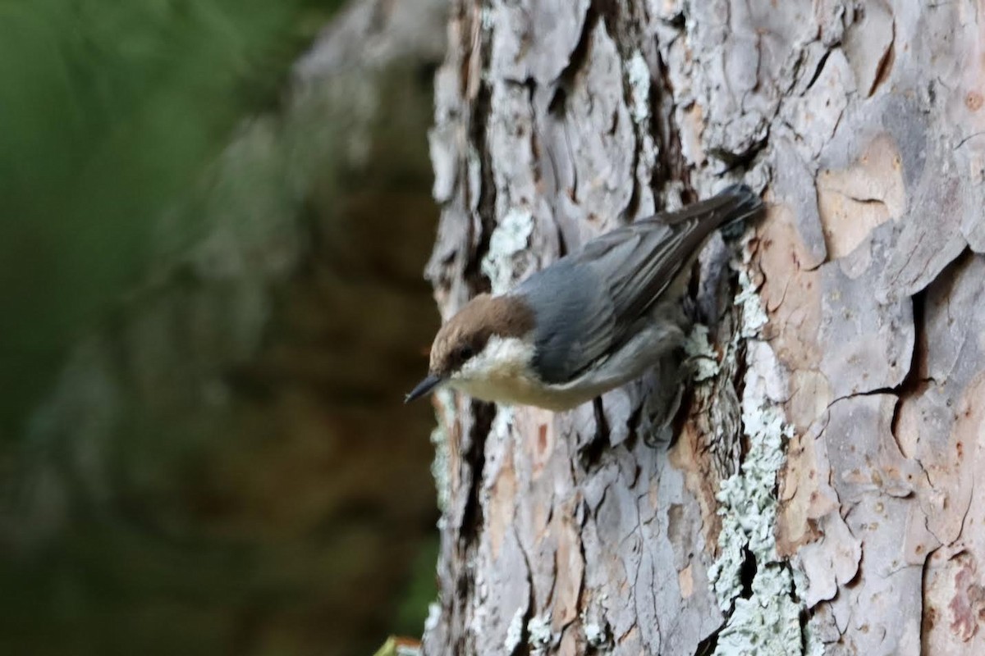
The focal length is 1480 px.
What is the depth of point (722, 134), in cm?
35.7
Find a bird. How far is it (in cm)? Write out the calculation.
Position in the image: (582, 314)
Opposite edges: (405, 399), (762, 205)
Size in pixels = √((762 − 405)² + (399 − 205)²) = 406 px
Real size ≈ 10.2 cm
Distance from the camera = focal length × real size ÷ size in pixels = 1480 × 10.2 ÷ 406 = 37.2 cm
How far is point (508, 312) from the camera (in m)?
0.38
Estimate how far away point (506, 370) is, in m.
0.37
